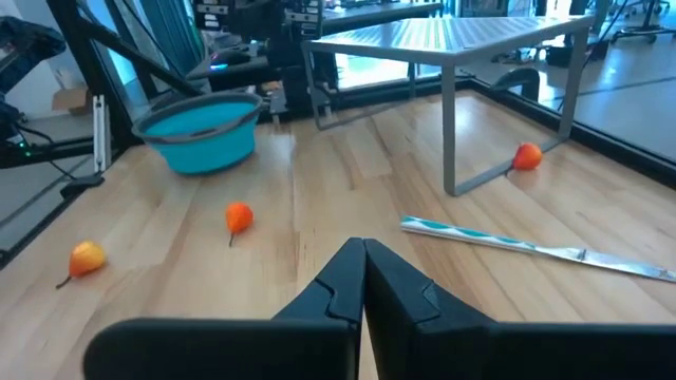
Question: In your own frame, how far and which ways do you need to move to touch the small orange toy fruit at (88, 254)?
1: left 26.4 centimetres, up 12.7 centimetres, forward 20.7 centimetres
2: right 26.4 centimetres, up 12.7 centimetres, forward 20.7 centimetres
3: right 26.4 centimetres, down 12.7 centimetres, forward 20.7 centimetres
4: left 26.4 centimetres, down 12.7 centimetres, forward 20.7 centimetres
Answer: 4: left 26.4 centimetres, down 12.7 centimetres, forward 20.7 centimetres

